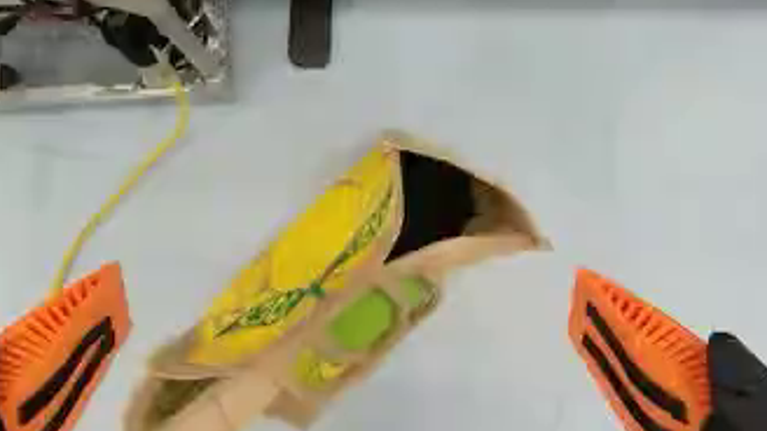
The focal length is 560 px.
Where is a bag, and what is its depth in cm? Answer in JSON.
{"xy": [328, 300], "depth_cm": 60.2}
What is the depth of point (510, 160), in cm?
89.0
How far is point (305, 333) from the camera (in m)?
0.597
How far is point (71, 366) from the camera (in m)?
0.143
